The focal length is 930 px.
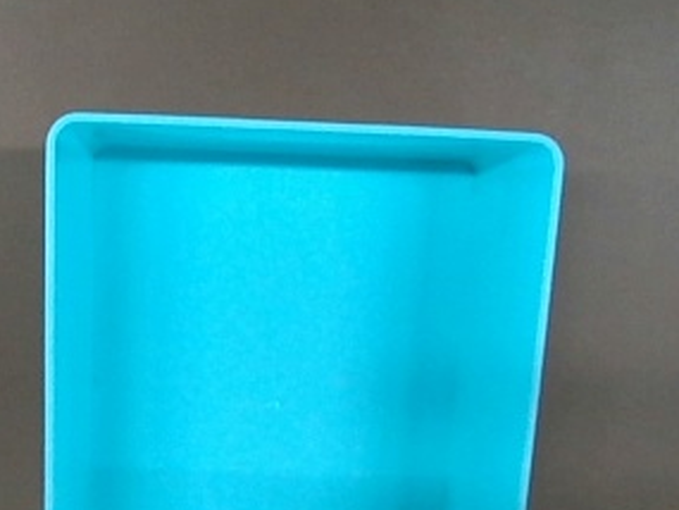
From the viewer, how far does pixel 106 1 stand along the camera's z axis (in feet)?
1.538

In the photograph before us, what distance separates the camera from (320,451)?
0.503 meters

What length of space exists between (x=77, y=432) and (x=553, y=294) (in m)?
0.264

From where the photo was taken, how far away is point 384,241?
49.9 centimetres

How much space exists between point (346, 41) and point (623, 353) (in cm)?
22.5

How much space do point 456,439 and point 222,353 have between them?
0.449 feet

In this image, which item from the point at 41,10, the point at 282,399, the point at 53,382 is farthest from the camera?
the point at 282,399

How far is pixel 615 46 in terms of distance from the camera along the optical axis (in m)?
0.510

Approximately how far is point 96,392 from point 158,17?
0.196 metres

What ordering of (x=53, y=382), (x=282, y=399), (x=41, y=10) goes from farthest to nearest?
(x=282, y=399) > (x=41, y=10) > (x=53, y=382)

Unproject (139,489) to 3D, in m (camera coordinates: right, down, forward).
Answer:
(-0.110, 0.129, 0.489)

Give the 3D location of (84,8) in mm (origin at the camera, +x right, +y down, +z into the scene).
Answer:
(-129, -124, 467)

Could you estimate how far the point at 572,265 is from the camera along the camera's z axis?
518mm

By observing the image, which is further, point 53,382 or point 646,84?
point 646,84

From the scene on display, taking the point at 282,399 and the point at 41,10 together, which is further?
the point at 282,399

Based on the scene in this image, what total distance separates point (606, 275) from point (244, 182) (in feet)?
0.660

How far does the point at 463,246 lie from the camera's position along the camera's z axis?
50.4 centimetres

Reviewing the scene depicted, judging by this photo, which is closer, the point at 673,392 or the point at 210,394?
the point at 210,394

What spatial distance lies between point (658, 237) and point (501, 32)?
5.43 inches

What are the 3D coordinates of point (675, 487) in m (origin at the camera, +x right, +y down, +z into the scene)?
(0.188, 0.132, 0.535)

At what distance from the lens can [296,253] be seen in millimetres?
493

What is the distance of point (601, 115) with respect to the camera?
51.2 centimetres

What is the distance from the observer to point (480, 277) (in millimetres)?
491
